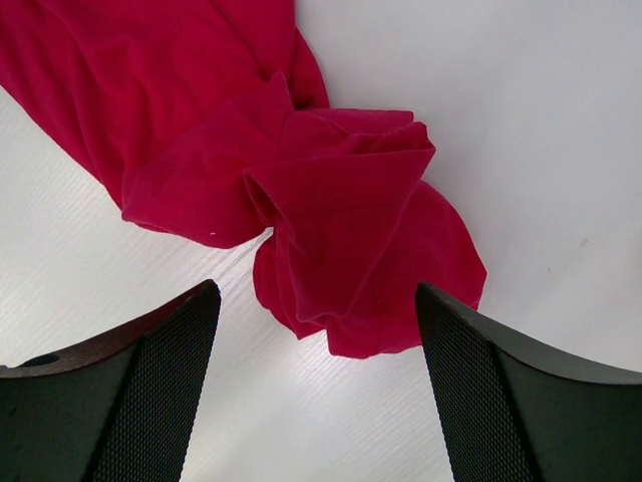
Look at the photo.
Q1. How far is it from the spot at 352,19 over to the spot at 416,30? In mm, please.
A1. 41 mm.

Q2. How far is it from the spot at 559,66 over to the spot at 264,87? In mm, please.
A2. 189 mm.

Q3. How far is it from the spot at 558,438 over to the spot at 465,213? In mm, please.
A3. 212 mm.

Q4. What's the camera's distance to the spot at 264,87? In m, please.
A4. 0.183 m.

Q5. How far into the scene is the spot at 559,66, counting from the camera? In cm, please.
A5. 24.4 cm.

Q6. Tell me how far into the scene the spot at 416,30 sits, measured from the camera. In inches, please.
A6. 9.6 in.

